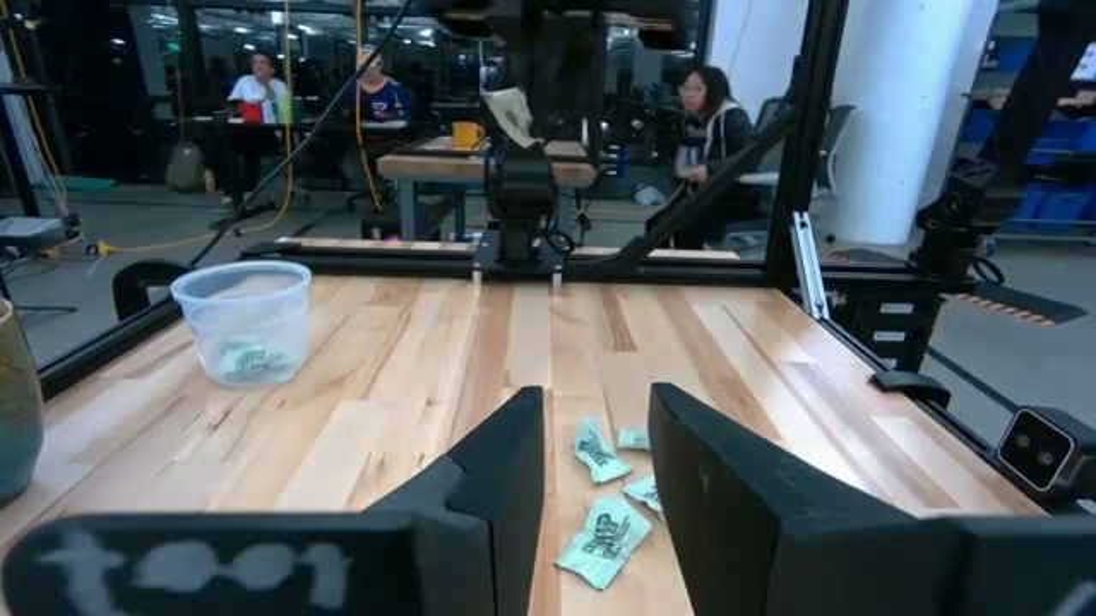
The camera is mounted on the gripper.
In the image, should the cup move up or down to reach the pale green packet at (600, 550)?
down

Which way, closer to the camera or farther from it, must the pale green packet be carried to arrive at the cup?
farther

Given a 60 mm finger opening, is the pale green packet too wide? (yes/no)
no

